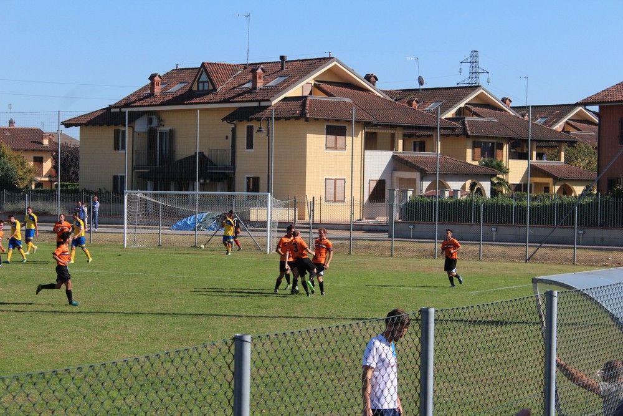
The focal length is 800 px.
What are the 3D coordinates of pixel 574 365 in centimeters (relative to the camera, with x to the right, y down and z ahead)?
(242, 145, 740)

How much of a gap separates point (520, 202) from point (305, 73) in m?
19.8

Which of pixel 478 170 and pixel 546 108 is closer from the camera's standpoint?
pixel 478 170

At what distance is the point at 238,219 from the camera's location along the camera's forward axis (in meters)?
35.6

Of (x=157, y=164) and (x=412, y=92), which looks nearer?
(x=157, y=164)

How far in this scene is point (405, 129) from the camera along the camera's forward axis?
55781 millimetres

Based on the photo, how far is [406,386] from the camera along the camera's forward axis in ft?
30.4

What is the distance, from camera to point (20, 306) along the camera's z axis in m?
16.9

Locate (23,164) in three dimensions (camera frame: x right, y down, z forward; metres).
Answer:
(-26.42, -4.01, 73.81)

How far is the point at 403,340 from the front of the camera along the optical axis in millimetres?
11891

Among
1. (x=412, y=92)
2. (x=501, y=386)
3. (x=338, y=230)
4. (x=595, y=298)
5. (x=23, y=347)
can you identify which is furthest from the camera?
(x=412, y=92)

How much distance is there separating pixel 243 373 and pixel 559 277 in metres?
4.21

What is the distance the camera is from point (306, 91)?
53.3m

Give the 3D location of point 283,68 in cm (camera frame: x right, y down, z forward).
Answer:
(-198, -972, 5619)

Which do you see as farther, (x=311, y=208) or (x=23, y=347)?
(x=311, y=208)

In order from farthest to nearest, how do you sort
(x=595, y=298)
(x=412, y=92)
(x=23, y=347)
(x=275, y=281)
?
(x=412, y=92), (x=275, y=281), (x=23, y=347), (x=595, y=298)

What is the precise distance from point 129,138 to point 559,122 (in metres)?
39.3

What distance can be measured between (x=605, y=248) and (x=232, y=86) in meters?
29.6

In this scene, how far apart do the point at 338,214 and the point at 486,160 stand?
582 inches

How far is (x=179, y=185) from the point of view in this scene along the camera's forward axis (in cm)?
5456

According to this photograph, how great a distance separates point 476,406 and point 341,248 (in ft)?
90.7

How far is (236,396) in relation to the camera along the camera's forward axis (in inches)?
161

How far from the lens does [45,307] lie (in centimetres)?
1697
